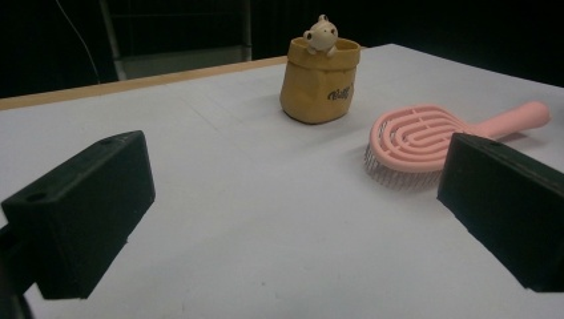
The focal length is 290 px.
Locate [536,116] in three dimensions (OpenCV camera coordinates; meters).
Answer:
(0.264, -0.045, 0.298)

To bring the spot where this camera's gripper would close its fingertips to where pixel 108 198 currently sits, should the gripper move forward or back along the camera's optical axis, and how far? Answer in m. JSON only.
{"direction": "back", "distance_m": 0.041}

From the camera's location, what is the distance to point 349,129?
31.2cm

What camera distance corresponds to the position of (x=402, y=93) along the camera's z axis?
41.1 cm

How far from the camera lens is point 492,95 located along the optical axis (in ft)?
1.41

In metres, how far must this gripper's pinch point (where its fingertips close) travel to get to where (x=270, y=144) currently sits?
0.17

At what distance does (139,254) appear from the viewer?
0.17 meters

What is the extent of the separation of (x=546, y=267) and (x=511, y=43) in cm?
92.5

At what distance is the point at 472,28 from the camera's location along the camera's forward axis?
2.503ft

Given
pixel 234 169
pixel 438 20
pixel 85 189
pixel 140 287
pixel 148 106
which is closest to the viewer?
pixel 85 189

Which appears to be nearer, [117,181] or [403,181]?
[117,181]

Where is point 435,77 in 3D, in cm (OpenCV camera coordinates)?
(25.7, -13.8, 48.1)

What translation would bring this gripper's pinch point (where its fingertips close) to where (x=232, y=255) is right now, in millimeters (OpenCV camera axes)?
(-35, 62, 64)

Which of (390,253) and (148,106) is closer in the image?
(390,253)

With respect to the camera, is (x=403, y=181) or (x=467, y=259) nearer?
(x=467, y=259)

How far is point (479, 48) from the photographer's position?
768mm

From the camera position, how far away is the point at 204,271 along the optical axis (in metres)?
0.16

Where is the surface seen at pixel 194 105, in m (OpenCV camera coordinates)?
(-0.104, -0.064, 0.343)

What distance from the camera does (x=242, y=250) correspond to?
0.577ft

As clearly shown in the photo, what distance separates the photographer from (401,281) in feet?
0.54

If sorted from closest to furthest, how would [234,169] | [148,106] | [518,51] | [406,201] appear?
[406,201], [234,169], [148,106], [518,51]

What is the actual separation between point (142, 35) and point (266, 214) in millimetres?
1639

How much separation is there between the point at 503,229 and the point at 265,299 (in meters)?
0.12

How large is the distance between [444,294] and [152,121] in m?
0.29

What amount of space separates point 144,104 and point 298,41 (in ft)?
0.63

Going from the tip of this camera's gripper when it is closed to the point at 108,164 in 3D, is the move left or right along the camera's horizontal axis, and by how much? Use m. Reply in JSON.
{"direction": "left", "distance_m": 0.045}

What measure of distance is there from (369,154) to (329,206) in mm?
85
